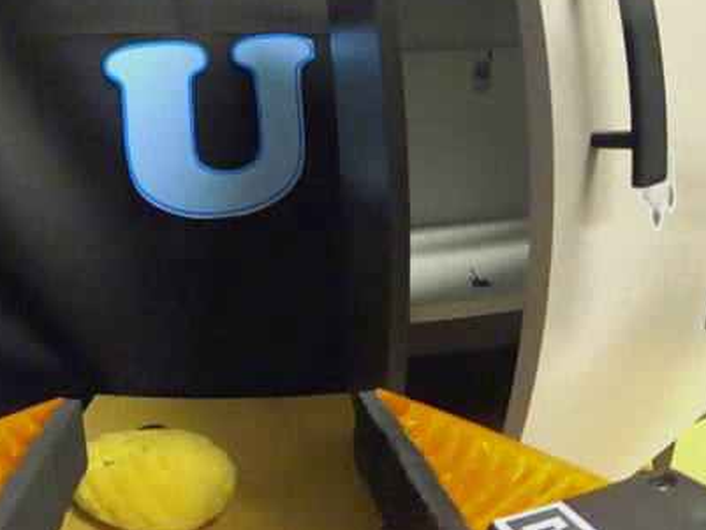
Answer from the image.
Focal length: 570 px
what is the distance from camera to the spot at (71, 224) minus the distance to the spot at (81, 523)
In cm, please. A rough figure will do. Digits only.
23

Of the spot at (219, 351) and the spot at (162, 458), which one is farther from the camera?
spot at (219, 351)

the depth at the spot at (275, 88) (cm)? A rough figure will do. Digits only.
83

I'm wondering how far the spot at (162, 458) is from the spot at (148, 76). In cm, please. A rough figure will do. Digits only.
62

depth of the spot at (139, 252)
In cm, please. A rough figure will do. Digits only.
86

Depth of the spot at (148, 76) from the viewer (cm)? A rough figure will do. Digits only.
77

